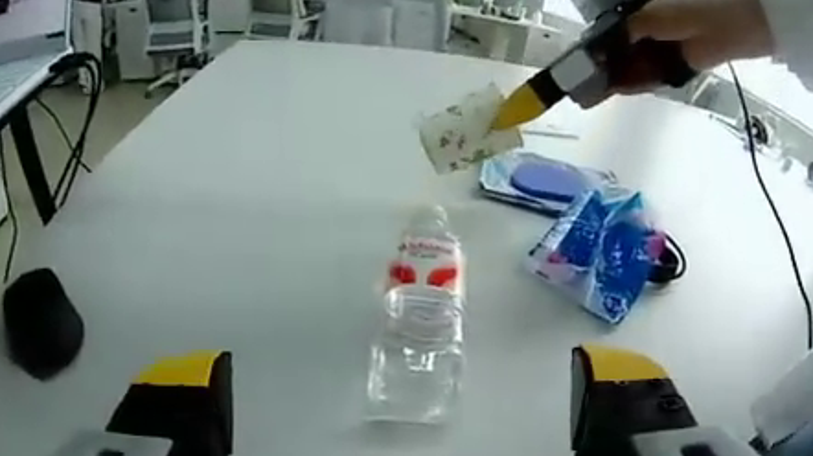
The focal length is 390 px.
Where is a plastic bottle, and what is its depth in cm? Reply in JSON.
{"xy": [416, 353], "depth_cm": 19.9}
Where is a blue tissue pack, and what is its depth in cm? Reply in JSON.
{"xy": [596, 256], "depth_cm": 28.8}
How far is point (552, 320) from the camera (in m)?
0.280
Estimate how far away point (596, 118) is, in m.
0.800
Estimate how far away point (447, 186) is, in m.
0.444
